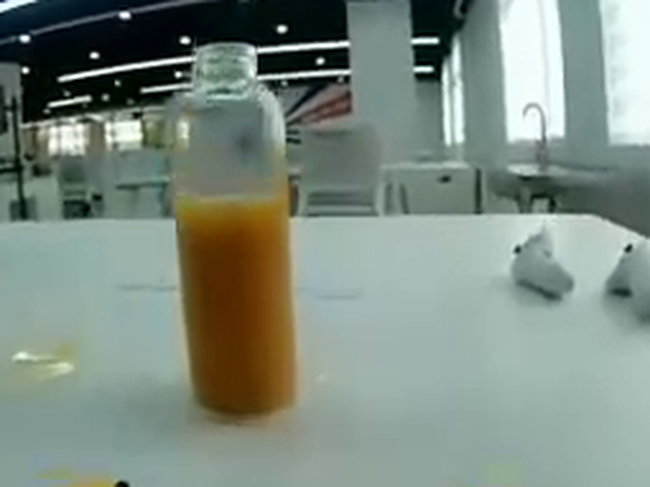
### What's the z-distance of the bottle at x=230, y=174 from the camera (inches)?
Approximately 11.1 in

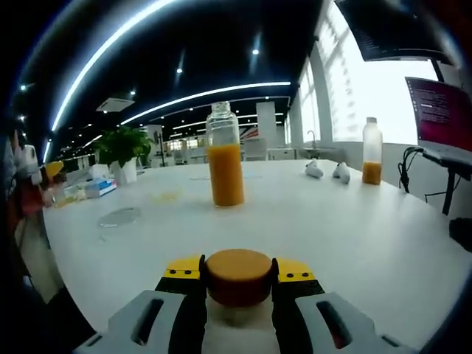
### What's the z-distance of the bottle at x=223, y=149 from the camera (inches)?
Approximately 11.2 in

